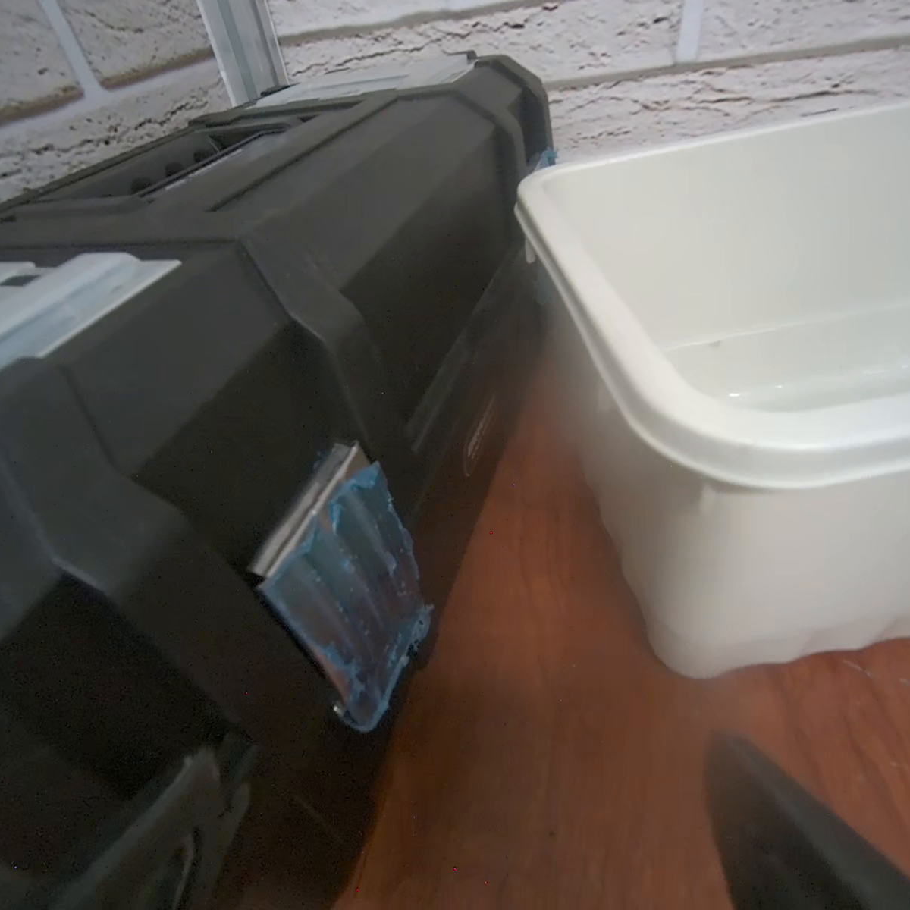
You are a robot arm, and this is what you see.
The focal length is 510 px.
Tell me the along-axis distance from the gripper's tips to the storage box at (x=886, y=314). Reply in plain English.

The axial distance from the jaws to the storage box at (x=886, y=314) is 10.8 in.

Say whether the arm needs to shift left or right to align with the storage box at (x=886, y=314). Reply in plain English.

For alignment with the storage box at (x=886, y=314), the direction of travel is right.

